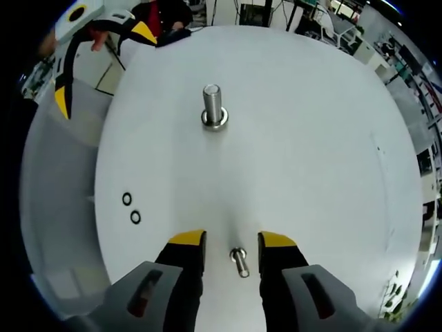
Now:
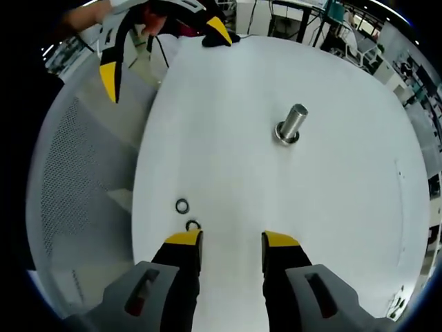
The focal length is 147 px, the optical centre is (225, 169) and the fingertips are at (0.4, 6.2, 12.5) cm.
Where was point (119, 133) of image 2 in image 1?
[85, 139]
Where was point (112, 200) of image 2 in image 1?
[82, 201]
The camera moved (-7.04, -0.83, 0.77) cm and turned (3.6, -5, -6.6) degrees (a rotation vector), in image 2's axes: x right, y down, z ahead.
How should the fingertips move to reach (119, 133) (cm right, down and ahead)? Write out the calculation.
Match in image 1: (85, 139)
Lens distortion: too large to triangulate
Estimated depth ~ 17.7 cm
Right of the camera ~ -16.4 cm
Down from the camera ~ -5.5 cm
From the fingertips = (right, down, depth) - fingertips = (-16.4, -5.5, 17.7) - (0.4, 6.2, 12.5) = (-16.8, -11.7, 5.2) cm
Between the fingers? no
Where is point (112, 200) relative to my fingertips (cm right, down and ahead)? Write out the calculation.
Match in image 1: (82, 201)
Lens distortion: too large to triangulate
Estimated depth ~ 15.9 cm
Right of the camera ~ -16.1 cm
Down from the camera ~ 4.5 cm
From the fingertips = (right, down, depth) - fingertips = (-16.1, 4.5, 15.9) - (0.4, 6.2, 12.5) = (-16.5, -1.7, 3.4) cm
Between the fingers? no
